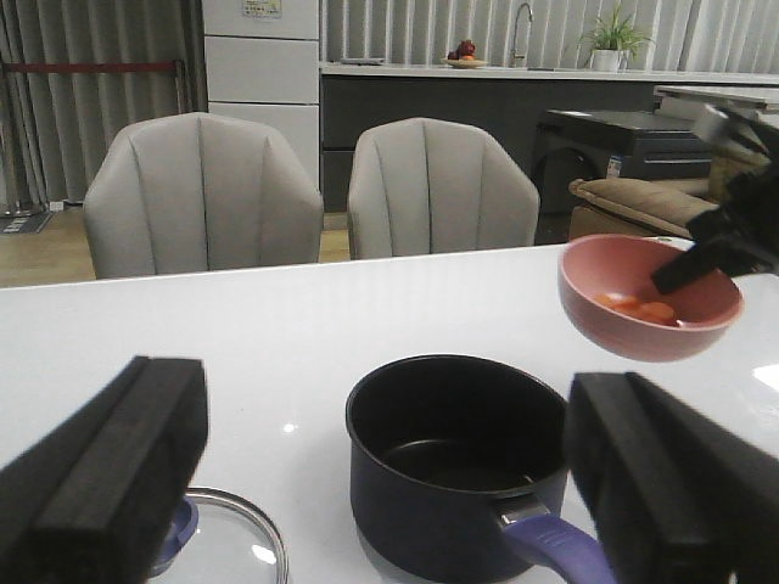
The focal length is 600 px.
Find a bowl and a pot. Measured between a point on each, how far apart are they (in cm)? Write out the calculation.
Bowl: pixel (599, 264), depth ≈ 50.9 cm
Pot: pixel (460, 473), depth ≈ 50.2 cm
Difference across the image ≈ 21.2 cm
Depth difference = 50.9 − 50.2 = 0.7 cm
Straight-line distance = √(difference across the image² + depth difference²) = √(21.2² + 0.7²) = 21.2 cm
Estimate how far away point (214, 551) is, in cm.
42.3
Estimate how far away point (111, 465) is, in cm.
7.8
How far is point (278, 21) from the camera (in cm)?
303.2
